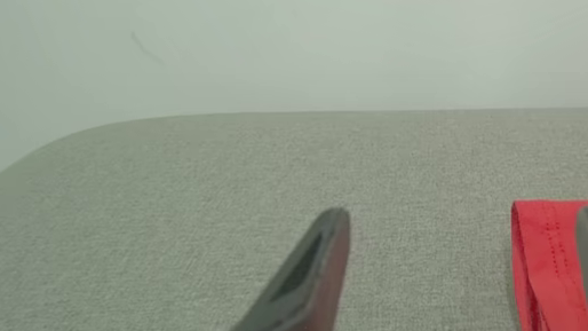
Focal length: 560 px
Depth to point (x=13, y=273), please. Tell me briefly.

Somewhere near 34.0 cm.

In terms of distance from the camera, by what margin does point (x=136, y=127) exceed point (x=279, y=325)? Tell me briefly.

Roughly 44.3 cm.

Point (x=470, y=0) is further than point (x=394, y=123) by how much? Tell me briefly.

13.2 cm more distance.

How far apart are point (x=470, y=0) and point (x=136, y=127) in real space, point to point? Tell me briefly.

approx 35.3 cm

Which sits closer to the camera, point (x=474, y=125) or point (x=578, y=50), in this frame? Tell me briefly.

Point (x=474, y=125) is closest.

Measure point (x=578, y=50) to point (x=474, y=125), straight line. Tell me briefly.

It comes to 25.6 cm.

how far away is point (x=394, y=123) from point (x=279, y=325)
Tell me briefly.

The distance is about 38.3 cm.

